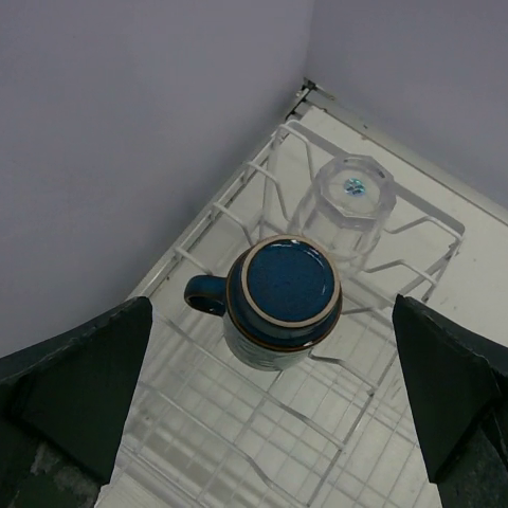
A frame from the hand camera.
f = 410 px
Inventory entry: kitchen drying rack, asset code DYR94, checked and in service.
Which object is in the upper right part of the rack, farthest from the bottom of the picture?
A clear, upside-down glass
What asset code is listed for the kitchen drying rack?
The asset code listed is DYR94.
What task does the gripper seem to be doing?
It seems to be placing drinkware on a rack or picking it up from there.
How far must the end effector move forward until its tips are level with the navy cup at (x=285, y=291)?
0.043 meters
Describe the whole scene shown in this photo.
A white wire rack sits on a white surface in a corner between plain walls. An upside-down blue mug and an upside-down clear glass rest on the rack. Two dark gripper fingers reach in from the left and right edges.
